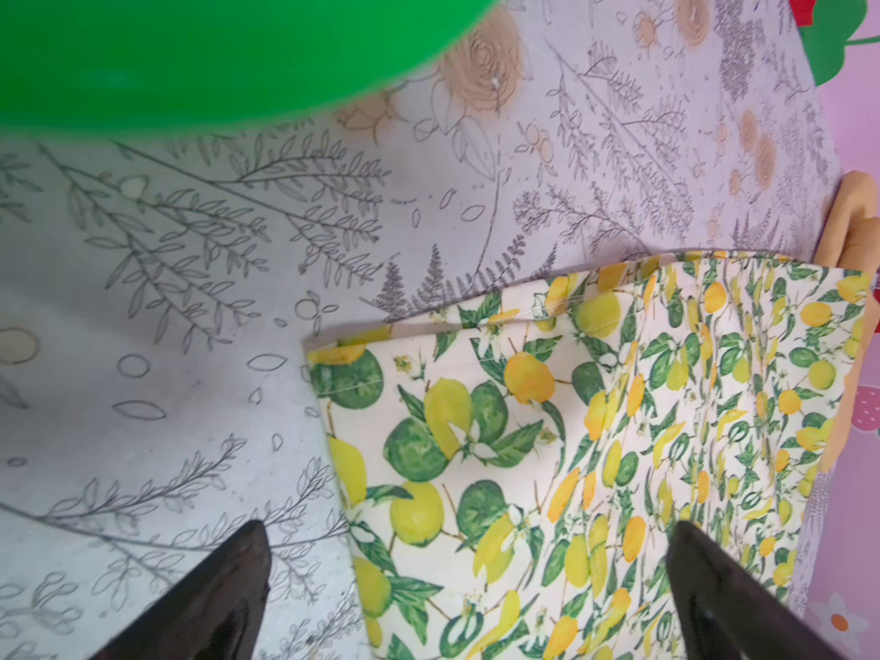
remaining gripper advance to the lemon-print skirt at [557, 415]?
Answer: 7.4 centimetres.
how far left-right is the lemon-print skirt at [557, 415] relative to the hand
Answer: Around 3.5 centimetres right.
